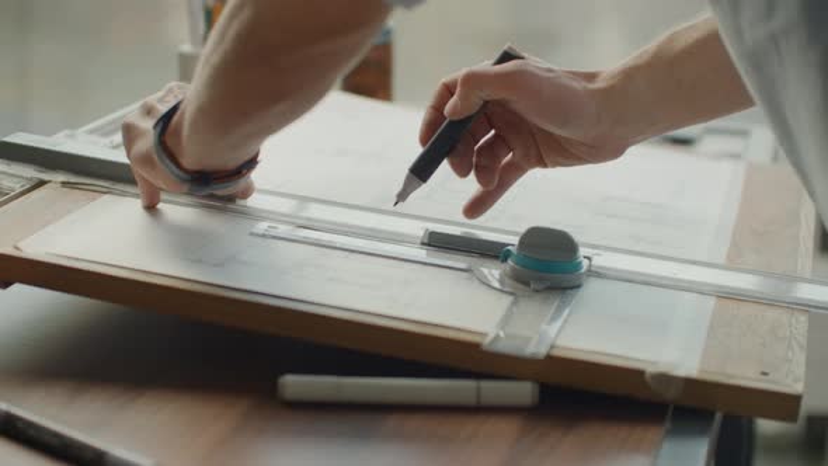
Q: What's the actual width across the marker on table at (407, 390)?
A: 14 millimeters
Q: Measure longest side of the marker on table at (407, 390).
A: 142 millimeters
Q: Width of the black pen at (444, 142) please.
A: 15 millimeters
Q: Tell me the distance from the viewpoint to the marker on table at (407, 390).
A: 930 millimeters
